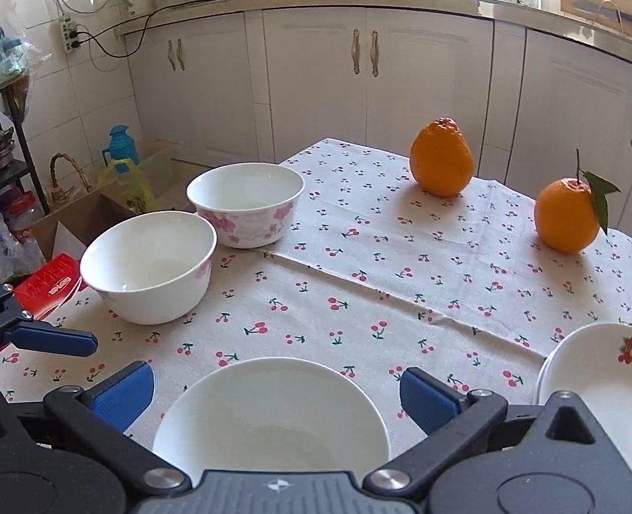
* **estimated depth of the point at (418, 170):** 45 centimeters.
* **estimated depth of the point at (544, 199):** 37 centimeters.
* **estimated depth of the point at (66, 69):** 129 centimeters.
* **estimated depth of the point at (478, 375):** 25 centimeters.
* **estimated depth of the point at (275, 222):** 34 centimeters.
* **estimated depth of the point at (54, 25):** 114 centimeters.
